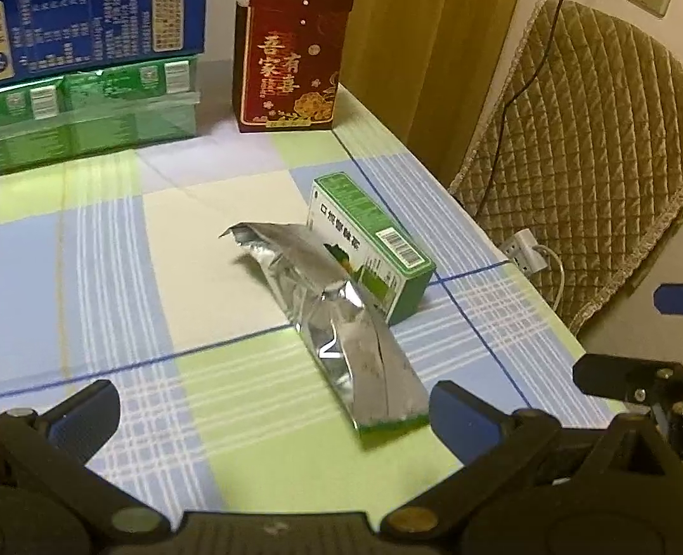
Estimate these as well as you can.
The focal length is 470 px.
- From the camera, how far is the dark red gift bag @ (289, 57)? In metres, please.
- 0.425 m
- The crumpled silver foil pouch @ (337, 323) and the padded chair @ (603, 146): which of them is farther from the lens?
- the padded chair
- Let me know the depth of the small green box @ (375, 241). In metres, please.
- 0.329 m
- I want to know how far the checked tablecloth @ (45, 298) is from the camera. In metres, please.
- 0.303 m
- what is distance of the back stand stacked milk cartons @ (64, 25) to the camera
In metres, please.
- 0.317 m
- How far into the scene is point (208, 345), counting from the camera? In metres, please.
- 0.311 m
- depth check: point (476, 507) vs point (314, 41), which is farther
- point (314, 41)
